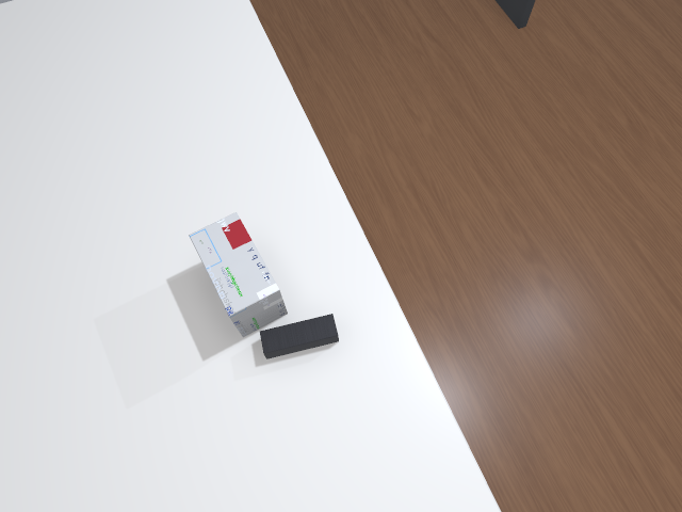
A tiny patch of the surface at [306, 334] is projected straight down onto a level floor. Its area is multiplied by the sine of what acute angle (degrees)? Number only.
90

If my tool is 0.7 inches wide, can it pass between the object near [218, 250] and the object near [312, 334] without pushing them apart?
No

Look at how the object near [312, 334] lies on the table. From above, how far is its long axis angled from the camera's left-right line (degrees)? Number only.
14

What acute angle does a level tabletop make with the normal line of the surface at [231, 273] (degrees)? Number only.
90

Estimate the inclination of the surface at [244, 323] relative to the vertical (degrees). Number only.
0

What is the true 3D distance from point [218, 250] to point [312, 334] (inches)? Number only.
5.4

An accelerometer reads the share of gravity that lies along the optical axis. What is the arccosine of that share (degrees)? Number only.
26

